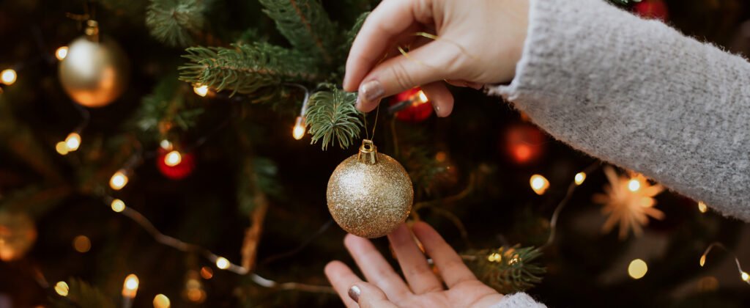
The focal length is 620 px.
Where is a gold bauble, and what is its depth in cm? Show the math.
Position in the image: (370, 193)
Edges: (370, 141), (370, 237)
Span in pixels = 237 - 141 = 96 px
Actual span ≈ 6.0 cm
Depth = focal length * actual span / span in pixels = 620 * 6.0 / 96 = 38.8 cm
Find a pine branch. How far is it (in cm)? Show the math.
Position in the image: (247, 67)
Edges: (181, 67), (323, 75)
Span in pixels = sqrt((323 - 181)^2 + (75 - 67)^2) = 142 px
Actual span ≈ 8.9 cm
Depth = focal length * actual span / span in pixels = 620 * 8.9 / 142 = 38.9 cm
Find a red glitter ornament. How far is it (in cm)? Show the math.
Position in the image: (414, 106)
Edges: (392, 98), (431, 114)
Span in pixels = sqrt((431 - 392)^2 + (114 - 98)^2) = 42 px
Actual span ≈ 3.1 cm
Depth = focal length * actual span / span in pixels = 620 * 3.1 / 42 = 45.8 cm
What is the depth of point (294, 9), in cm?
38.1
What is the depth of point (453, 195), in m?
0.552
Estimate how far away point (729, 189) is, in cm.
40.1
